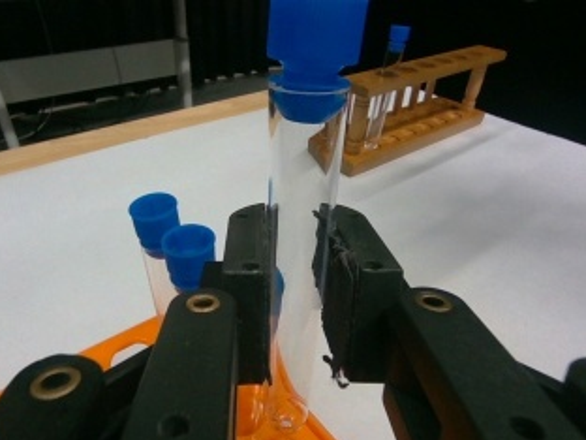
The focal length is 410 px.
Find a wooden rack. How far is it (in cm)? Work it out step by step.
Position in the image: (429, 117)
Edge pixels: (411, 60), (431, 141)
Span in pixels = √((431 − 411)² + (141 − 60)²) = 83 px
Physical span ≈ 9.1 cm
Distance from the camera = focal length × physical span / span in pixels = 410 × 9.1 / 83 = 45.0 cm
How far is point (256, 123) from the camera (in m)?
0.490
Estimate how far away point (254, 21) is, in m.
2.454
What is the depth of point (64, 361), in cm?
6.2
